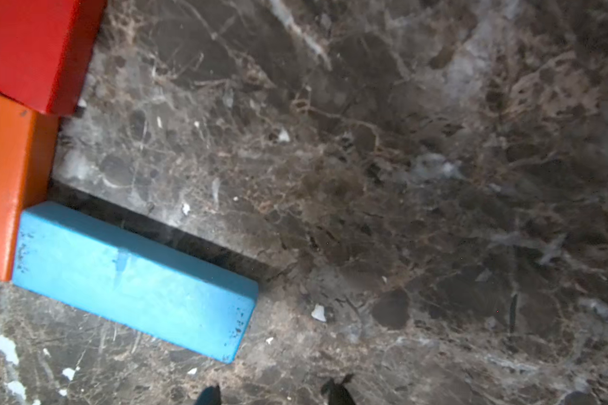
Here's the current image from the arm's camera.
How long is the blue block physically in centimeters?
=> 8.6 cm
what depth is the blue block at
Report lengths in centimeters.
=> 11.4 cm
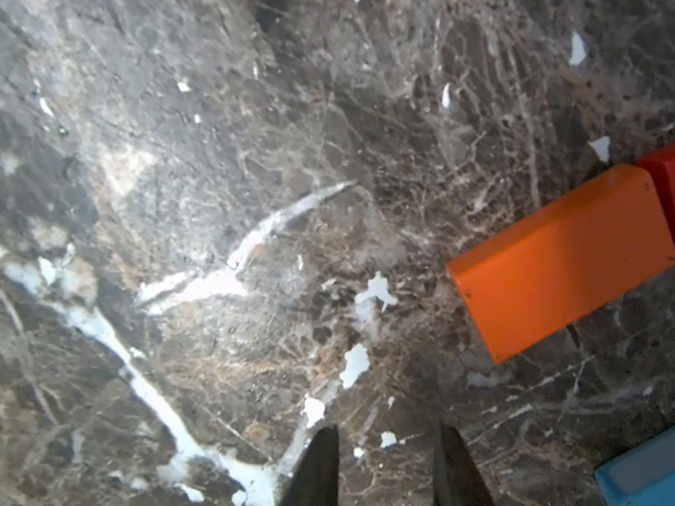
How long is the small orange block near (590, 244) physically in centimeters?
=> 6.1 cm
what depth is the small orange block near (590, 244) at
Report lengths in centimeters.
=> 11.7 cm
